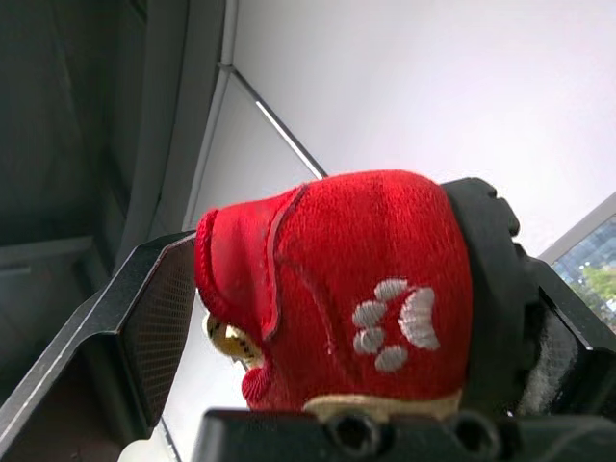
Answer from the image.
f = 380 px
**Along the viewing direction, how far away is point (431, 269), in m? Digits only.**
0.066

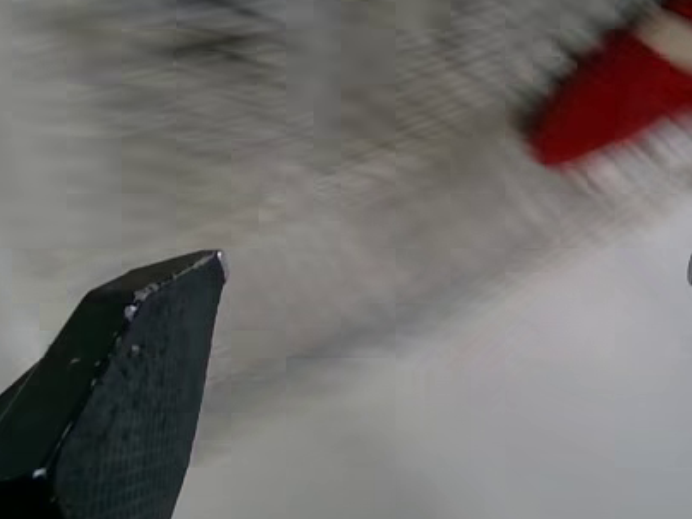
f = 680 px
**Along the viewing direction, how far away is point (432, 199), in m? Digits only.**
0.279

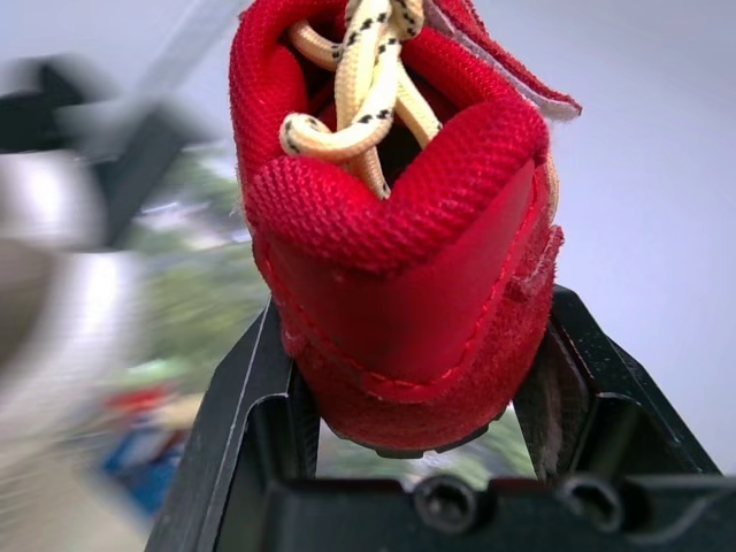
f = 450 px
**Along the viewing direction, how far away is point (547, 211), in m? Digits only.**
0.061

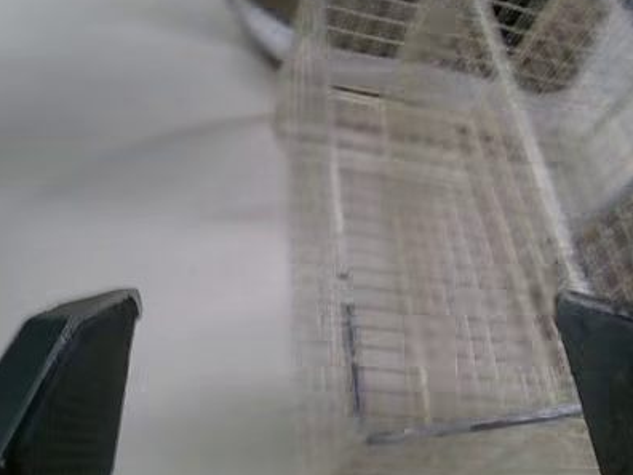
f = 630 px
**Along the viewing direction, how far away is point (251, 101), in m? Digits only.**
0.395

